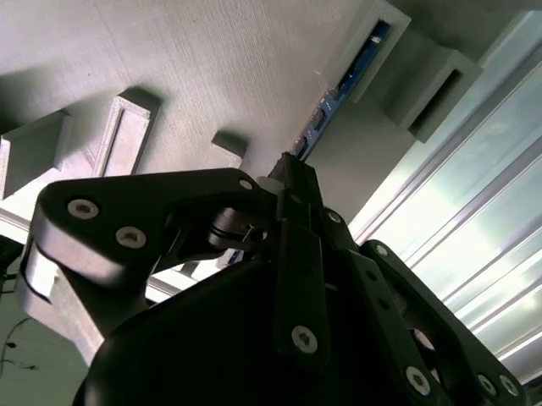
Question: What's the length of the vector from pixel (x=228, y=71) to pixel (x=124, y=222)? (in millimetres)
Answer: approximately 100 mm

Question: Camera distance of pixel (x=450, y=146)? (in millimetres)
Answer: approximately 175 mm

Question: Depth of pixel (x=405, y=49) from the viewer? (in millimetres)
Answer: approximately 147 mm

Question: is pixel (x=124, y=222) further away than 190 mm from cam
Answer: no

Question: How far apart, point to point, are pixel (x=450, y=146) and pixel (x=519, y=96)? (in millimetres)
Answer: approximately 37 mm

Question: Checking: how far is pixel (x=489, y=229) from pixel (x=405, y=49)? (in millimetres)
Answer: approximately 123 mm

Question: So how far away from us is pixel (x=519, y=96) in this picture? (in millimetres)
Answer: approximately 160 mm

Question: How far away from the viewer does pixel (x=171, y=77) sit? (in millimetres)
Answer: approximately 156 mm

